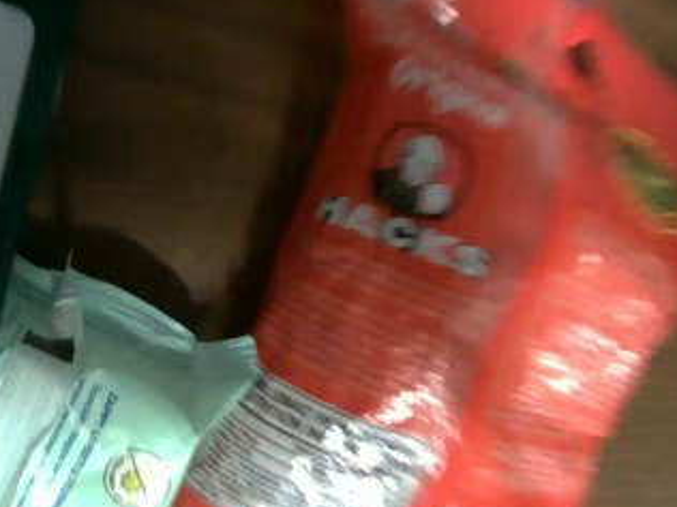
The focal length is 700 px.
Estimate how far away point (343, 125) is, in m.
0.136
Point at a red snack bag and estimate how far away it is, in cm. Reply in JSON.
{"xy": [521, 204], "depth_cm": 13.2}
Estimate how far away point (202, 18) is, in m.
0.150
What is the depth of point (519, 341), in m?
0.140
